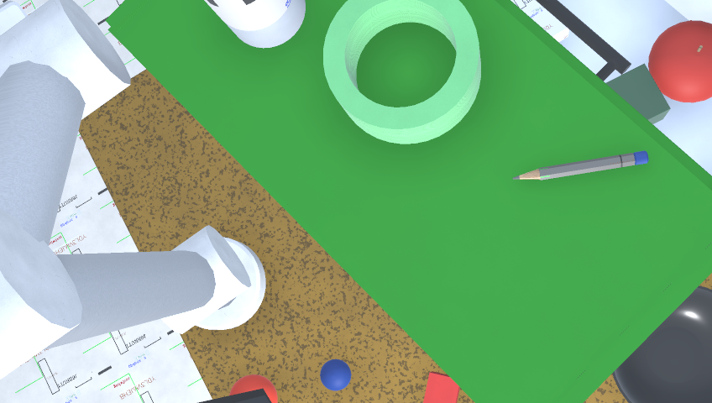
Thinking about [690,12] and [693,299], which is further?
[693,299]

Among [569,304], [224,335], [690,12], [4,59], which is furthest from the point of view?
[224,335]

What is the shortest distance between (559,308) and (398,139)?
0.527 ft

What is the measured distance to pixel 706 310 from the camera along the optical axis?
1096 mm

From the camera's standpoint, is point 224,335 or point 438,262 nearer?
point 438,262

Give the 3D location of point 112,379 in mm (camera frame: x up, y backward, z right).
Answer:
(-377, -1925, -513)

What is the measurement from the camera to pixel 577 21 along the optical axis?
2.303 feet

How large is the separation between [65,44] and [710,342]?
0.82 m

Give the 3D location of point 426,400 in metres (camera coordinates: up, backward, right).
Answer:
(-0.244, -1.120, 0.086)

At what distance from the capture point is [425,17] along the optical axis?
648 mm

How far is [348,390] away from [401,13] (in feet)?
2.13

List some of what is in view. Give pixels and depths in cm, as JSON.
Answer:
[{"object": "ball", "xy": [335, 374], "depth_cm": 114.2}, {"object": "pencil", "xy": [586, 166], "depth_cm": 62.3}]

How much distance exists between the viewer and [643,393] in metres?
1.10

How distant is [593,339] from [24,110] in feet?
1.45

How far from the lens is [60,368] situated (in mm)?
1947

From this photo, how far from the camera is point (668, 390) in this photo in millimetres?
1106

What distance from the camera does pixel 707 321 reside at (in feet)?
3.62

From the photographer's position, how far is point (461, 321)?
63.0cm
